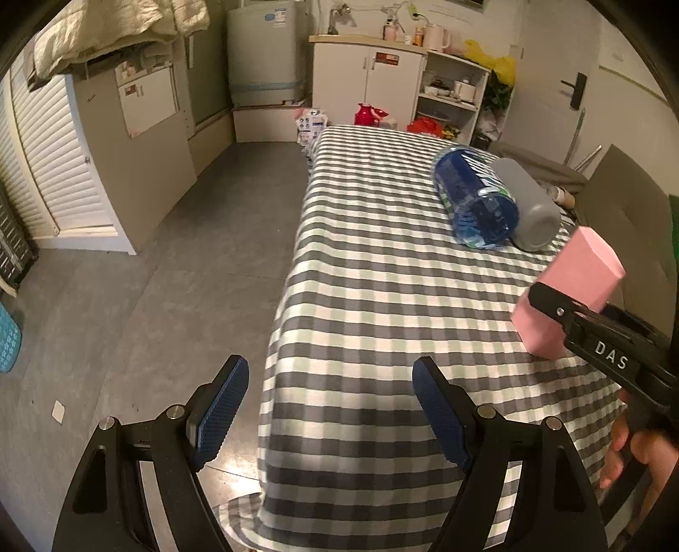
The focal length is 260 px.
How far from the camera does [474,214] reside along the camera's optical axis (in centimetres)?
19.3

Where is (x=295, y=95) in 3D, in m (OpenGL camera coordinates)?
(-0.230, 1.314, -1.393)

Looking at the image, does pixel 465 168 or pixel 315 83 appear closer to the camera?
pixel 465 168

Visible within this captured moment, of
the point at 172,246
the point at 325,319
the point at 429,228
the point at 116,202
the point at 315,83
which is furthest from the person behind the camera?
the point at 315,83

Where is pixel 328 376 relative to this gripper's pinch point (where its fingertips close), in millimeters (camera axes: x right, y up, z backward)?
(0, -15, -17)

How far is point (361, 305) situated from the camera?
179 mm

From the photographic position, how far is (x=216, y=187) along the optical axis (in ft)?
4.002

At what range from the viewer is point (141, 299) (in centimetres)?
76.9

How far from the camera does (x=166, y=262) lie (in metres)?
0.881

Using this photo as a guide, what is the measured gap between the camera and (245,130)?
5.153 ft

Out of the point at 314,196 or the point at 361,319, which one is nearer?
the point at 361,319

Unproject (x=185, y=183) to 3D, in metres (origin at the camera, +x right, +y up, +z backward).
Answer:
(-0.775, 0.574, -1.163)

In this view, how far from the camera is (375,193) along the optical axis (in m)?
0.270

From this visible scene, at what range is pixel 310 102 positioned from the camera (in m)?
1.512

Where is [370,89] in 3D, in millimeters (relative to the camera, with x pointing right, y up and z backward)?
(274, 1344, -1349)

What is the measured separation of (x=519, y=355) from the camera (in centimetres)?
15.7

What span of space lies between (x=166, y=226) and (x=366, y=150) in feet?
3.449

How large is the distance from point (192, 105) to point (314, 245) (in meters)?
1.530

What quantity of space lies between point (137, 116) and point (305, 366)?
1199 millimetres

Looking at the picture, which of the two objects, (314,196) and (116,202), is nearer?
(314,196)

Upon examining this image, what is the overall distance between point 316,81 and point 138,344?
70.73 inches

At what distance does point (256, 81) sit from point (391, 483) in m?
1.961

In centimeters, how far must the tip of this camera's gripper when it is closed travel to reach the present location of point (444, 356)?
8.1

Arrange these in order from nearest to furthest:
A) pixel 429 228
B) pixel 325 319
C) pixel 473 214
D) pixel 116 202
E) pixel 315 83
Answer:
pixel 325 319 → pixel 473 214 → pixel 429 228 → pixel 116 202 → pixel 315 83

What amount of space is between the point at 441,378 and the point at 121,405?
85.8 cm

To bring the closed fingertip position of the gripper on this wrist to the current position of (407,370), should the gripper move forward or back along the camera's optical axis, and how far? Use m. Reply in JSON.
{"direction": "forward", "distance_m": 0.021}

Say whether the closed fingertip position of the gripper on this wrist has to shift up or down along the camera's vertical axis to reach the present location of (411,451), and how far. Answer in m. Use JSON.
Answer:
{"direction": "down", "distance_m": 0.055}
